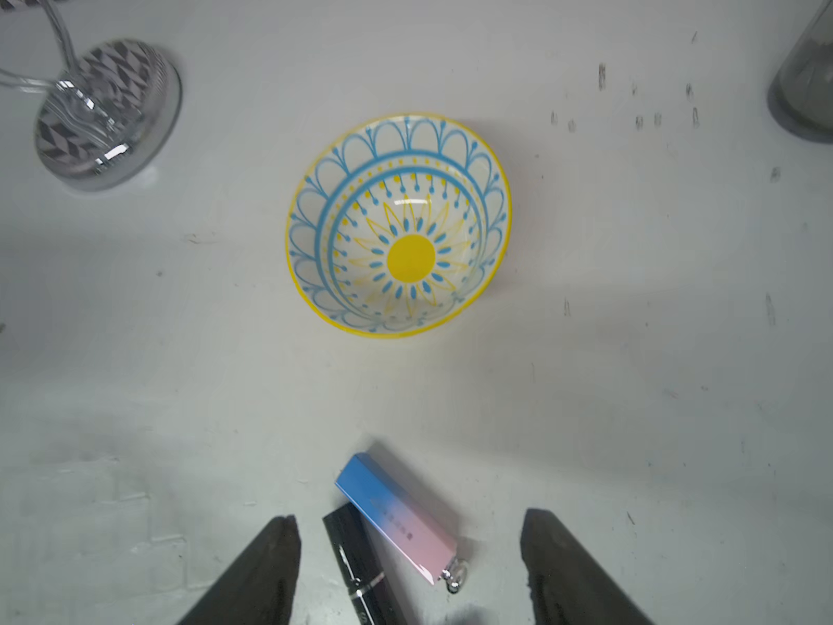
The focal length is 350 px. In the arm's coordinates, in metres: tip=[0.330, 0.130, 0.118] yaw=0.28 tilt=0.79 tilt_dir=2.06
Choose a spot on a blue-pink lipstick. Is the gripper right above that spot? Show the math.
Blue-pink lipstick: at (395, 519)
Where the gripper would land: (440, 486)
Offset right in the picture ~ -0.023 m
Offset up in the picture ~ -0.014 m
Picture right, in the arm's axes = (cos(yaw), sin(yaw)) = (cos(0.28), sin(0.28)) = (0.961, 0.276)
Picture up, in the arm's axes = (-sin(yaw), cos(yaw)) = (-0.276, 0.961)
Move = offset right * picture right + offset up * picture up = -0.023 * (0.961, 0.276) + (-0.014) * (-0.276, 0.961) = (-0.018, -0.020) m
Target = tip + move = (0.330, 0.130) + (-0.018, -0.020) = (0.312, 0.110) m
Distance to move = sqrt((-0.018)**2 + (-0.020)**2) = 0.027 m
Lined up (within 0.02 m)? 0.027 >= 0.02, so no
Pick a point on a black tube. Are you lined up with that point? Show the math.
Black tube: at (351, 562)
Where the gripper would land: (440, 486)
Offset right in the picture ~ -0.047 m
Offset up in the picture ~ -0.035 m
Picture right, in the arm's axes = (cos(yaw), sin(yaw)) = (cos(0.28), sin(0.28)) = (0.961, 0.276)
Picture up, in the arm's axes = (-sin(yaw), cos(yaw)) = (-0.276, 0.961)
Move = offset right * picture right + offset up * picture up = -0.047 * (0.961, 0.276) + (-0.035) * (-0.276, 0.961) = (-0.036, -0.047) m
Target = tip + move = (0.330, 0.130) + (-0.036, -0.047) = (0.294, 0.083) m
Distance to move = sqrt((-0.036)**2 + (-0.047)**2) = 0.059 m
Lined up (within 0.02 m)? 0.059 >= 0.02, so no
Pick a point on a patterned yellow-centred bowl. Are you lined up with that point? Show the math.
Patterned yellow-centred bowl: at (401, 224)
Where the gripper would land: (440, 486)
Offset right in the picture ~ -0.017 m
Offset up in the picture ~ 0.145 m
Picture right, in the arm's axes = (cos(yaw), sin(yaw)) = (cos(0.28), sin(0.28)) = (0.961, 0.276)
Picture up, in the arm's axes = (-sin(yaw), cos(yaw)) = (-0.276, 0.961)
Move = offset right * picture right + offset up * picture up = -0.017 * (0.961, 0.276) + 0.145 * (-0.276, 0.961) = (-0.056, 0.135) m
Target = tip + move = (0.330, 0.130) + (-0.056, 0.135) = (0.274, 0.265) m
Distance to move = sqrt((-0.056)**2 + 0.135**2) = 0.146 m
Lined up (within 0.02 m)? 0.146 >= 0.02, so no
